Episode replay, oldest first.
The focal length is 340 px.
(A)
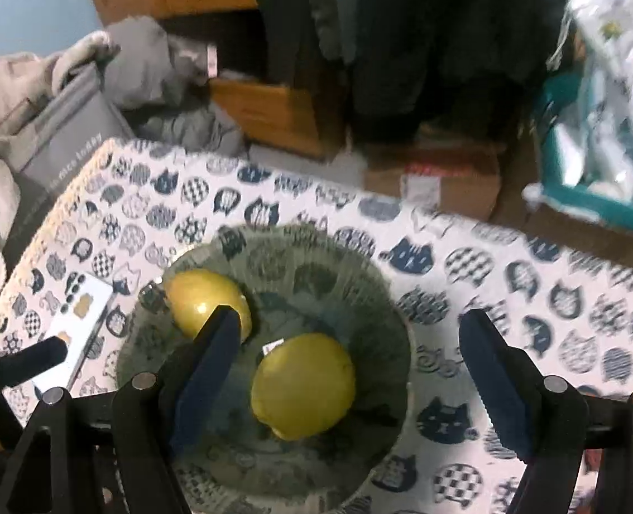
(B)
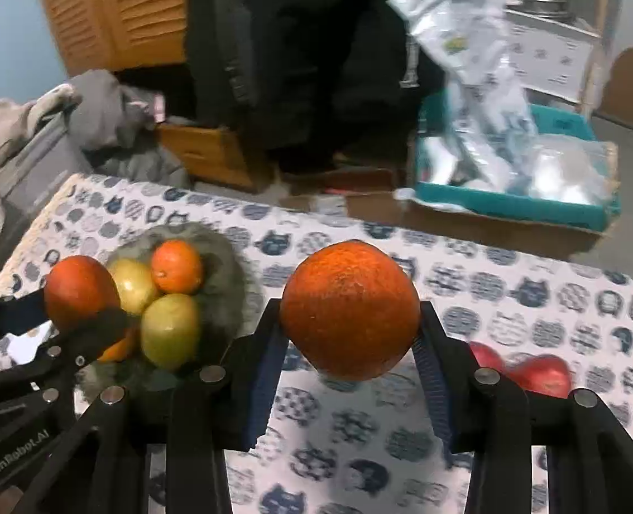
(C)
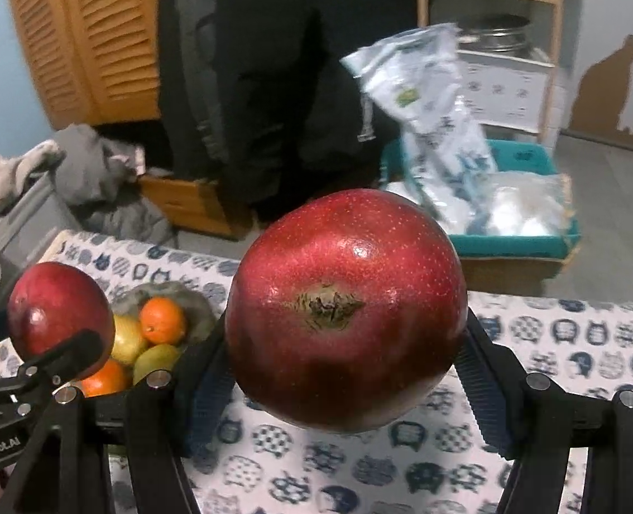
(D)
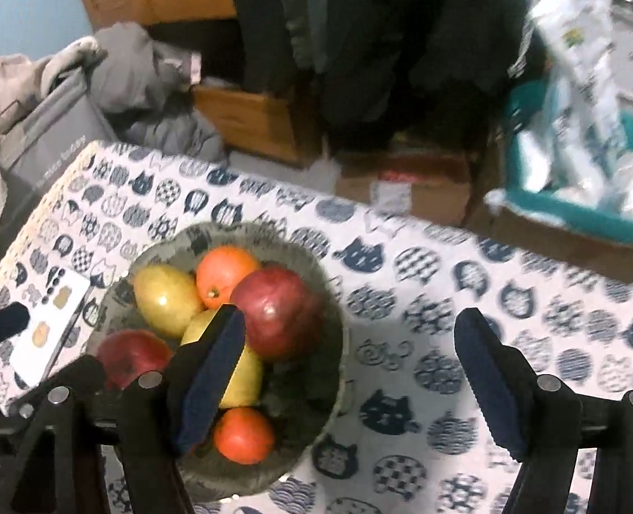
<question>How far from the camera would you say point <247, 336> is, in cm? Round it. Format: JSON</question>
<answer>{"value_cm": 24}</answer>
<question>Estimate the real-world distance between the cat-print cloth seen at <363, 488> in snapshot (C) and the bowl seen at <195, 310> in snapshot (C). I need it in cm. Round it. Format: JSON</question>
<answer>{"value_cm": 31}</answer>
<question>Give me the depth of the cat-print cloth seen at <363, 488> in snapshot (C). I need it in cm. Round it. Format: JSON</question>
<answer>{"value_cm": 28}</answer>
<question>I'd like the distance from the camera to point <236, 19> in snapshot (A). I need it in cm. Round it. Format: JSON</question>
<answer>{"value_cm": 72}</answer>
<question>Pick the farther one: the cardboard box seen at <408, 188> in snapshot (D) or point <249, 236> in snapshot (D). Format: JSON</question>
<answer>{"value": "cardboard box seen at <408, 188> in snapshot (D)"}</answer>
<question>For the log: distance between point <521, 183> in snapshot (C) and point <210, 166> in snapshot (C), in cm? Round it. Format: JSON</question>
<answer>{"value_cm": 62}</answer>
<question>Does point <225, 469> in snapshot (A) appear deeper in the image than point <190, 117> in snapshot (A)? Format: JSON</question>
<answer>{"value": false}</answer>
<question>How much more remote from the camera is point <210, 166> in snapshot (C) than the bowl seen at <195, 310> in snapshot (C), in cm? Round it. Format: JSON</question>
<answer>{"value_cm": 26}</answer>
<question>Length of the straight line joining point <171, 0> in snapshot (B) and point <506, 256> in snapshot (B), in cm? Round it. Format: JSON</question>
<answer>{"value_cm": 81}</answer>
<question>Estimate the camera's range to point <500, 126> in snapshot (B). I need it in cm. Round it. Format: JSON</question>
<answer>{"value_cm": 44}</answer>
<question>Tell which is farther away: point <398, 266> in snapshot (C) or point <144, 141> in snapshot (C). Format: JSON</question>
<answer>{"value": "point <144, 141> in snapshot (C)"}</answer>
